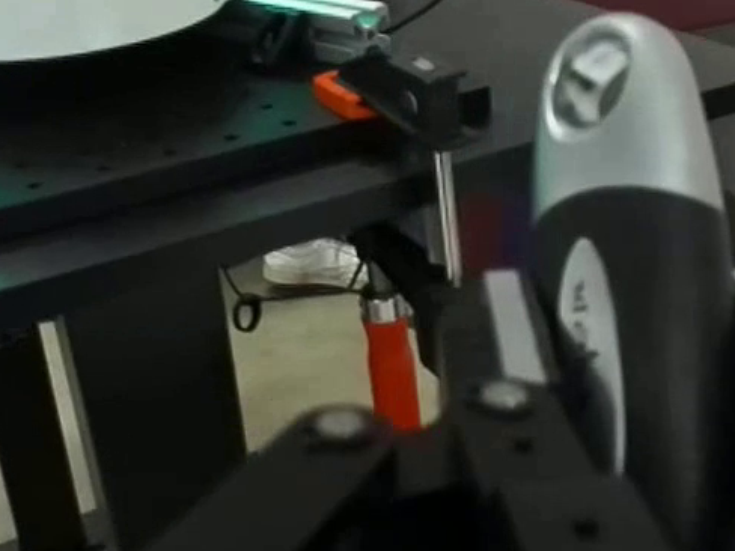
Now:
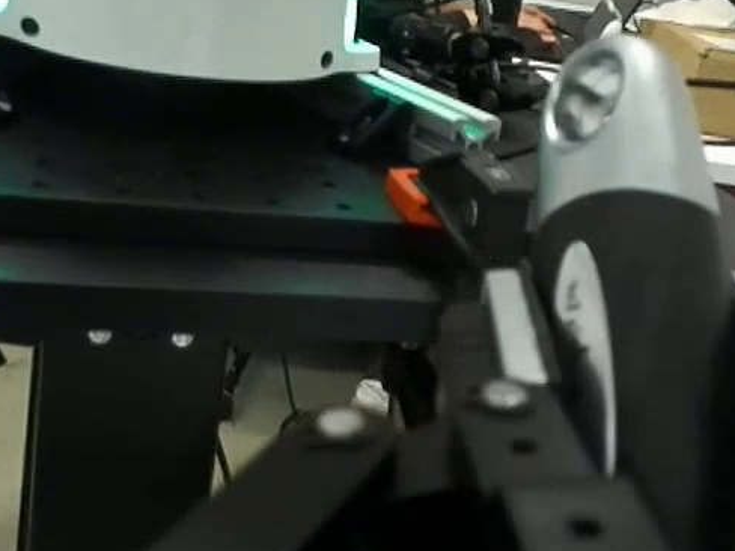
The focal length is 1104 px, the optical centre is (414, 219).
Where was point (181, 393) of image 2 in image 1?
[189, 319]
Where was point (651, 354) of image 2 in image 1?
moved
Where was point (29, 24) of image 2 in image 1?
out of view
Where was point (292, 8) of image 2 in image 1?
out of view
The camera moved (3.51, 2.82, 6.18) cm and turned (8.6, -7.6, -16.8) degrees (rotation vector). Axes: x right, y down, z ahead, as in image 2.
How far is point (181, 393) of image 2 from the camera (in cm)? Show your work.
Match in image 1: (189, 319)
Lens distortion: small
With the camera's turn undone = (189, 319) rotated by (-8.6, 7.6, 16.8) degrees = (290, 435)
Parallax in x = 290 - 181 = 109 px
Pixels from centre = 290 - 414 = -124 px
Depth = (focal length × move right - pixels from centre × move ahead) / parallax = (1104 × 3.51 - (-124) × 6.18) / 109 = (3875.04 - (-766.32)) / 109 = 4641.36 / 109 = 42.6 cm
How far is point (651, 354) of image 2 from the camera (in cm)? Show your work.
Match in image 1: it moved, so can't triangulate
Estimated depth ≈ 14.4 cm
